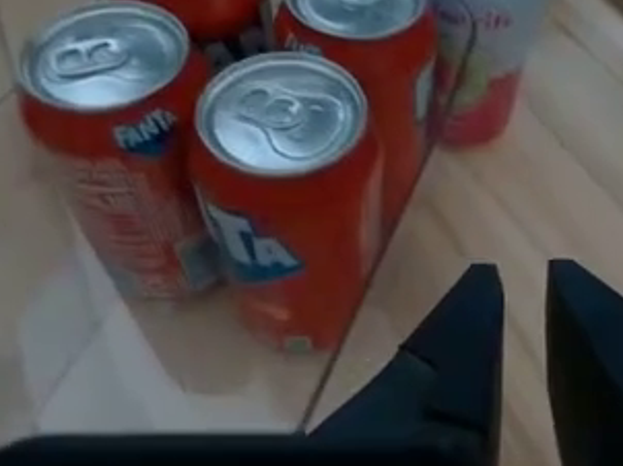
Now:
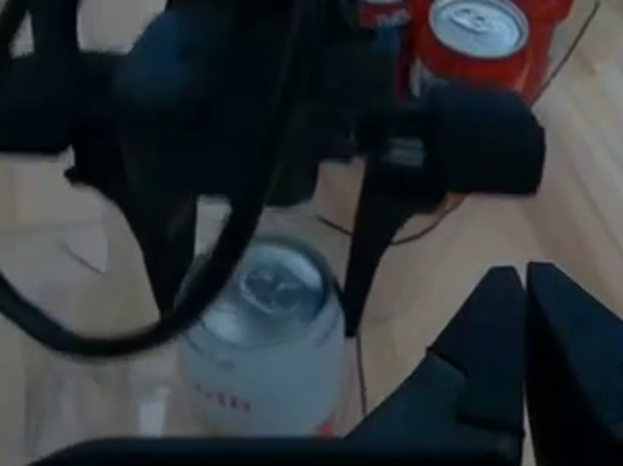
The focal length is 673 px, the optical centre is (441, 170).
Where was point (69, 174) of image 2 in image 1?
moved
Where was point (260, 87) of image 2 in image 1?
moved
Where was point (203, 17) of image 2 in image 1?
moved
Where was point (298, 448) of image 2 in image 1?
on the gripper
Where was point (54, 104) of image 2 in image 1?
out of view
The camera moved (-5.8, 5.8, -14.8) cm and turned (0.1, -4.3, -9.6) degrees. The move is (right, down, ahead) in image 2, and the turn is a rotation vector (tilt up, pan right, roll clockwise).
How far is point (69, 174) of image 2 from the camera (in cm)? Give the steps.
In image 1: it moved, so can't triangulate
Depth by eye ≈ 22.6 cm
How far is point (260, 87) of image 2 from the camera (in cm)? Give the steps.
In image 1: it moved, so can't triangulate
Depth by eye ≈ 17.1 cm
